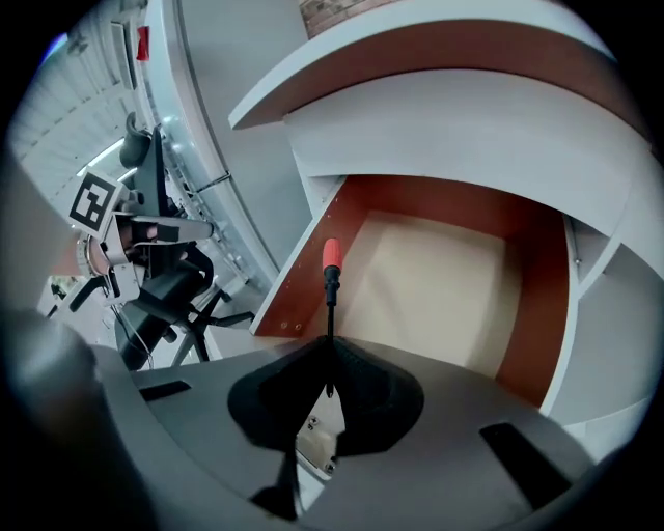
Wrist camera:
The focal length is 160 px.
Question: Determine whether the screwdriver at pixel (330, 301) is positioned farther from the camera than the drawer at pixel (312, 271). (yes/no)
Answer: No.

Question: Tell me how far into the scene the point at (220, 262) sits, measured from the camera. I need it in cm.
Answer: 129.5 centimeters.

Question: What depth would a depth sensor at the camera report for the point at (433, 210)? I need it in cm.
Answer: 21.4 centimeters.

Question: Determine whether the point at (253, 241) is located at a distance greater than 22 centimeters from the camera. (yes/no)
Answer: Yes.

Question: camera to the point at (242, 234) distance pls
I need it in cm.
Answer: 43.3 centimeters.

